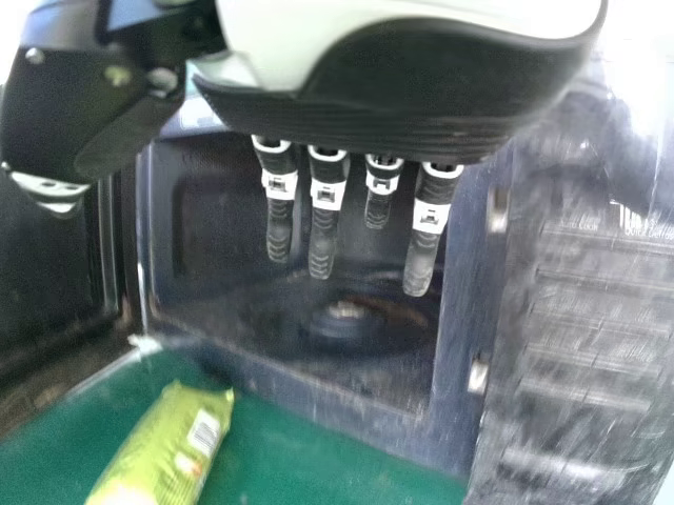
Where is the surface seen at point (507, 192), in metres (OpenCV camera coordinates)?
(0.076, -0.018, 0.179)

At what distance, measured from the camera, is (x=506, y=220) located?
180 millimetres

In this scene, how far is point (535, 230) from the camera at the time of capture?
0.173m

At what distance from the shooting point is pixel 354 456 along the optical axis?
22.8 centimetres

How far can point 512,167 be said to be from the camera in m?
0.177

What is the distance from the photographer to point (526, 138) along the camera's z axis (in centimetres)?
17.3

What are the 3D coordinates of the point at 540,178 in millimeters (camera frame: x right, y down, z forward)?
(91, -24, 171)

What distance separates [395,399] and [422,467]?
5.1 centimetres

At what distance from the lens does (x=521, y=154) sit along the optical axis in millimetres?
174

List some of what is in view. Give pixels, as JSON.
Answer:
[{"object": "packet", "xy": [170, 447]}]

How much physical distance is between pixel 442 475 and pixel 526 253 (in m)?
0.149

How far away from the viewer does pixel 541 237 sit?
0.172 metres

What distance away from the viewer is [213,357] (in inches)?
12.26
